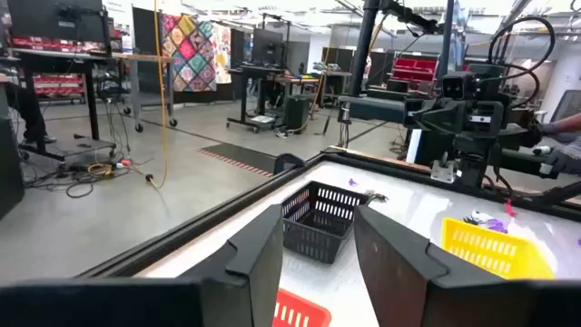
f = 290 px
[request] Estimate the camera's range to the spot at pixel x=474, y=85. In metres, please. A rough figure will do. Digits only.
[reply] 0.5
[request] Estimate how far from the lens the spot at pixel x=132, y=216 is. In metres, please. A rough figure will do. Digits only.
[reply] 2.2
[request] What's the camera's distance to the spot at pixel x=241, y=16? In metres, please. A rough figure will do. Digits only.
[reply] 5.2
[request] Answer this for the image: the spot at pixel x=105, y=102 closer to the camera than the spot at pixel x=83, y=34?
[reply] no
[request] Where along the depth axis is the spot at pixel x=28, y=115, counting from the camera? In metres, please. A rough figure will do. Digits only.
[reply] 2.6
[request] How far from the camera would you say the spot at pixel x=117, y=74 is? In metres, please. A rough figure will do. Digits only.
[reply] 3.8
